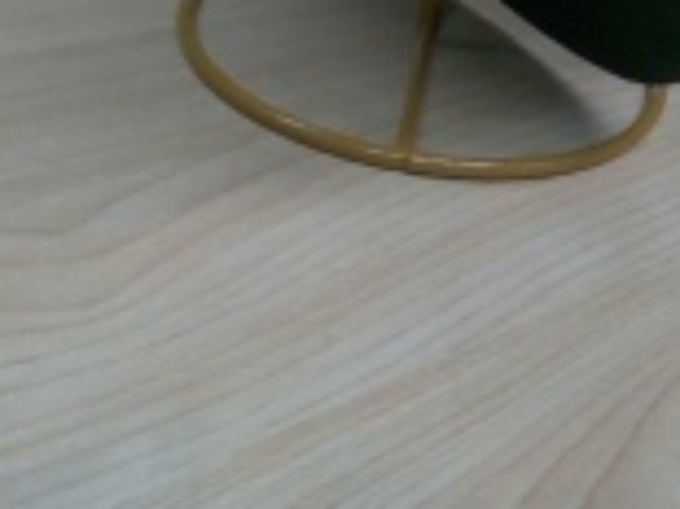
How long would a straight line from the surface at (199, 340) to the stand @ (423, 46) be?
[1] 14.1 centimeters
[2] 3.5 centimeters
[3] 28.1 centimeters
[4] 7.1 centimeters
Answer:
1
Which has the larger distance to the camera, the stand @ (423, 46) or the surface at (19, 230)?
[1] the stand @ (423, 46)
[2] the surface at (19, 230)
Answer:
1
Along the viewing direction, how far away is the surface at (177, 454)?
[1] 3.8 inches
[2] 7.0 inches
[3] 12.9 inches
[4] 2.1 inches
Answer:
2
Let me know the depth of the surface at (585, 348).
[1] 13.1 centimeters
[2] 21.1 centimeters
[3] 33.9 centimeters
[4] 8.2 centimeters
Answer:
2
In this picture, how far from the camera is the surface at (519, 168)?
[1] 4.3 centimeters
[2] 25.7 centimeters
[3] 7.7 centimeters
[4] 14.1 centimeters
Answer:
2
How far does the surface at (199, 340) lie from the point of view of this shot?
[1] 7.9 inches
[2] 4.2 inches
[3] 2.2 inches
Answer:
1
